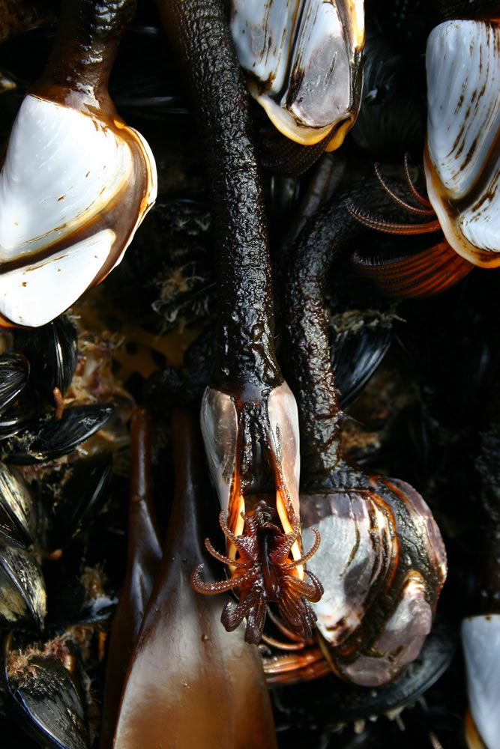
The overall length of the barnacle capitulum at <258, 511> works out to 1.2 inches.
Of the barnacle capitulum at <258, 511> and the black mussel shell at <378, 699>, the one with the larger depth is the black mussel shell.
